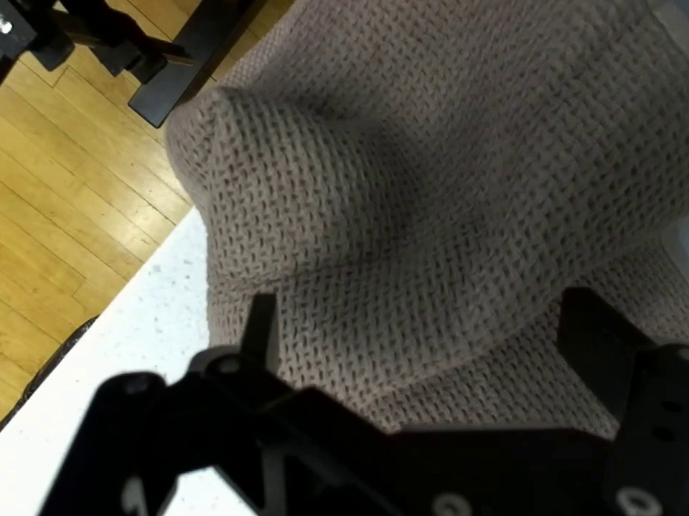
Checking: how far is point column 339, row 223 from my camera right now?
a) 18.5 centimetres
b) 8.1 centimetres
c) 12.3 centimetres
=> a)
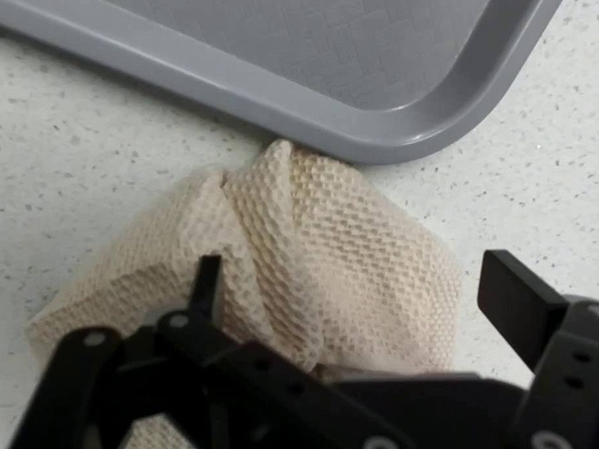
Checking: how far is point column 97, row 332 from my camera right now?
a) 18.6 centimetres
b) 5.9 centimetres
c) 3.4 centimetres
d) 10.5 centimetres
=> d)
